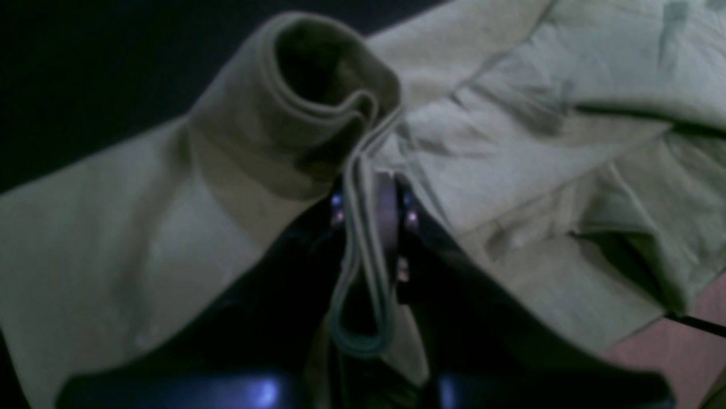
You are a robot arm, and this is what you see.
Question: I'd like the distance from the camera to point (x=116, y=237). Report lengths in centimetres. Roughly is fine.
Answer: I'd say 13 cm.

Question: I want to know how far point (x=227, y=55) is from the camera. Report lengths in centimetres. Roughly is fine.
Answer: 13 cm or so.

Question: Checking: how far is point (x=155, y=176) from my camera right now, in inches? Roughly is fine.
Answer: About 5 in from the camera.

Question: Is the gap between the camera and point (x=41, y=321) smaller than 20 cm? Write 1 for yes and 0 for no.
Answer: 1

